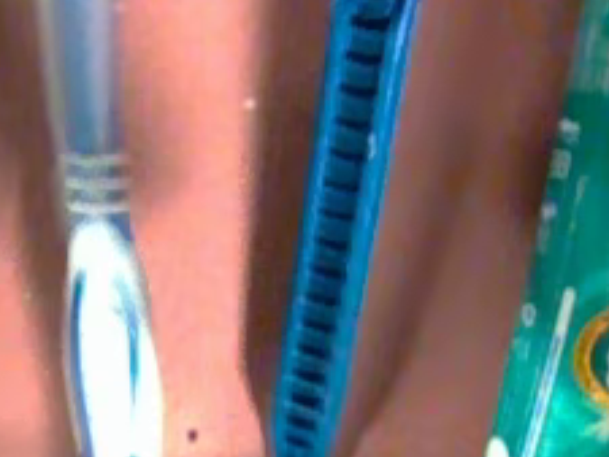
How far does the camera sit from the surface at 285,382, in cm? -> The depth at the surface at 285,382 is 14.7 cm.
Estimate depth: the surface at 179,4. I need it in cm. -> The depth at the surface at 179,4 is 14.0 cm.
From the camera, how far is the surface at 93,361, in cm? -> The distance between the lens and the surface at 93,361 is 13.5 cm.
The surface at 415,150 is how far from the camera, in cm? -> The depth at the surface at 415,150 is 14.4 cm.
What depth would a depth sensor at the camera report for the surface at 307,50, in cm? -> Judging by eye, the surface at 307,50 is 14.1 cm from the camera.
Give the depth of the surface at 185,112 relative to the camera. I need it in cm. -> From the viewpoint of this photo, the surface at 185,112 is 14.3 cm away.
